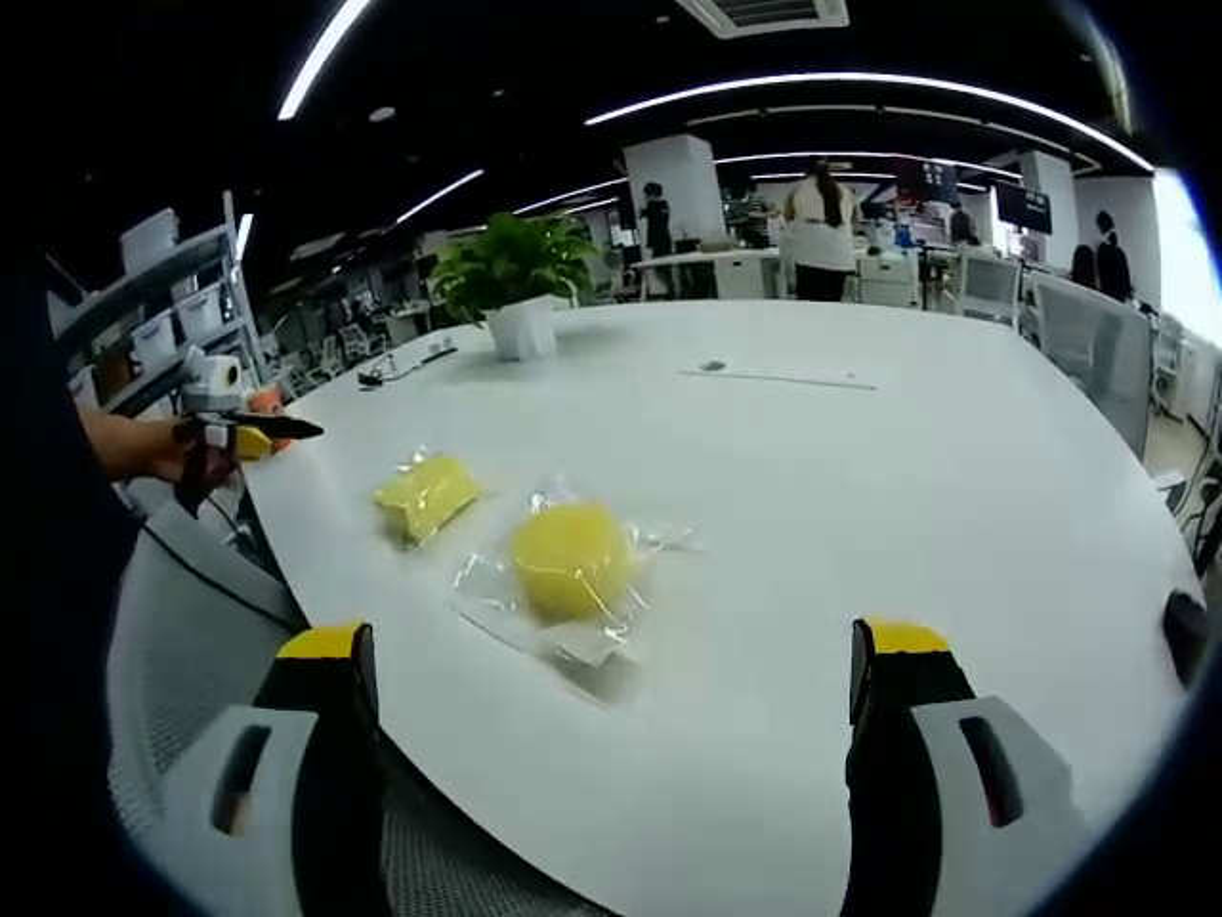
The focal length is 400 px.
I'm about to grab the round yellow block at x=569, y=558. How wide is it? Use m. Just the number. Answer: 0.079
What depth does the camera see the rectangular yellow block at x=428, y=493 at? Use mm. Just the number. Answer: 354
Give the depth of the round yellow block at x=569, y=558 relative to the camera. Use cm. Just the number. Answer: 24.3
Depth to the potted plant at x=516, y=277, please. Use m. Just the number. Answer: 0.762
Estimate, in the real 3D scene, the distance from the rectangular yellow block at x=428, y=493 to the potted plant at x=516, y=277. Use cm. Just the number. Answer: 57.2
